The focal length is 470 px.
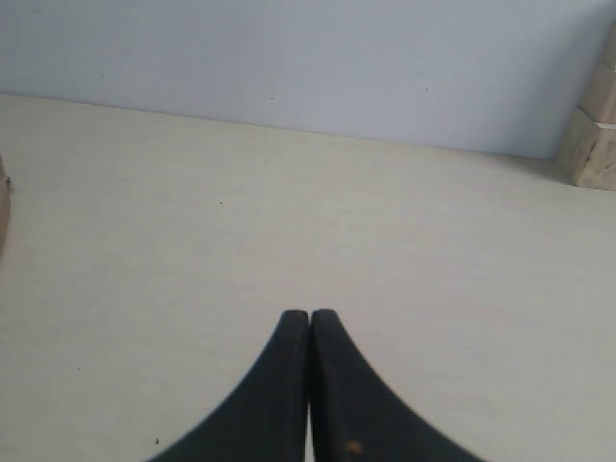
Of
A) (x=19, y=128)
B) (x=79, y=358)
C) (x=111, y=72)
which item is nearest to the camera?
(x=79, y=358)

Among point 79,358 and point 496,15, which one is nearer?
point 79,358

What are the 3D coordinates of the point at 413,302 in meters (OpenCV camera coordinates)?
(0.087, 0.074, 0.389)

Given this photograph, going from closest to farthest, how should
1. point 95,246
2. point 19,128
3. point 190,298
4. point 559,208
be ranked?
point 190,298 < point 95,246 < point 559,208 < point 19,128

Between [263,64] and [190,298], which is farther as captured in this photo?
[263,64]

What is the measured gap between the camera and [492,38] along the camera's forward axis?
56.2 cm

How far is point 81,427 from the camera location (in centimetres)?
27.9

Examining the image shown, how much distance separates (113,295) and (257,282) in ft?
0.368

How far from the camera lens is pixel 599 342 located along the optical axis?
0.369 metres

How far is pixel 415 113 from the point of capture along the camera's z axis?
0.623m

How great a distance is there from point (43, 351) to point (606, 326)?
1.382ft

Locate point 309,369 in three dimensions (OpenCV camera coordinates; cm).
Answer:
(0.1, 3.2, 9.6)

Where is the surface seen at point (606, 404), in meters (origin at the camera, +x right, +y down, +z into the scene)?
(0.202, 0.129, 0.321)

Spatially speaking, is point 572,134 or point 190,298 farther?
point 572,134

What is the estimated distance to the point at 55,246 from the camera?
413mm

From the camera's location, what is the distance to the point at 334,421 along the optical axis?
0.231ft

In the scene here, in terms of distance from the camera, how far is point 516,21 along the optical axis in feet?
1.797

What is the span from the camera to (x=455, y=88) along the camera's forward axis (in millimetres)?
599

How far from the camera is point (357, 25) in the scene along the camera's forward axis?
0.571m

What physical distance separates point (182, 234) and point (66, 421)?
0.192 meters

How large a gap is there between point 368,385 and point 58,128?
629 mm

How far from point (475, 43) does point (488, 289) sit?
1.021 feet

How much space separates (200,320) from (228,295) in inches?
1.28
